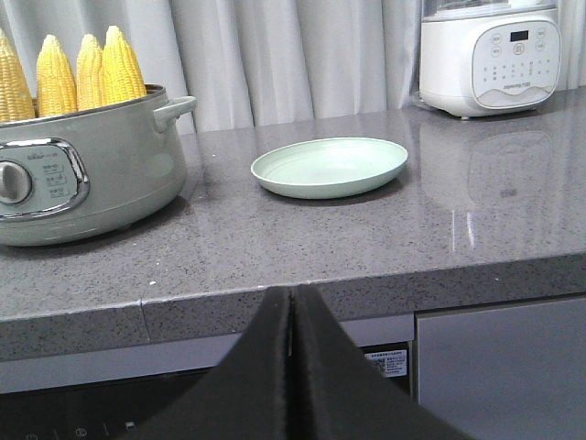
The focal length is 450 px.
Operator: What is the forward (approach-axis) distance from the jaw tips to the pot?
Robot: I'd say 32.5 centimetres.
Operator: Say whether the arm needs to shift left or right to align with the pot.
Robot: Going by the photo, left.
